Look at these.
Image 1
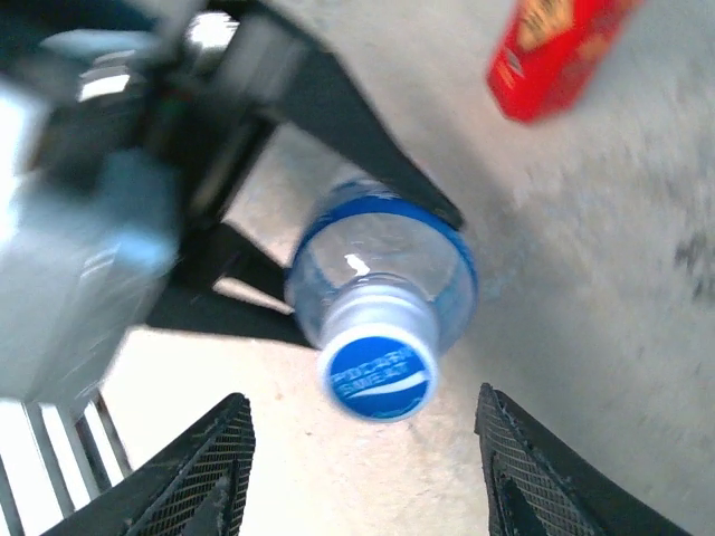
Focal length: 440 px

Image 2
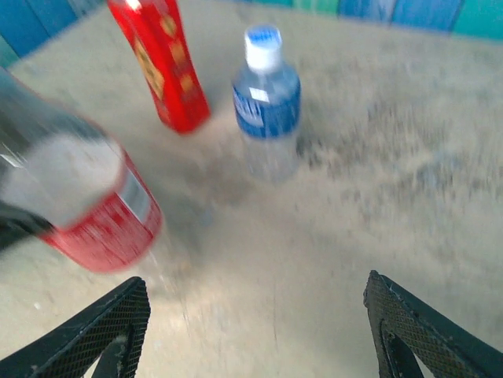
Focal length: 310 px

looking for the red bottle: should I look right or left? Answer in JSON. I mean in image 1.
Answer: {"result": "right"}
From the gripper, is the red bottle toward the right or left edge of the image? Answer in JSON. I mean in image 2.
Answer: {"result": "left"}
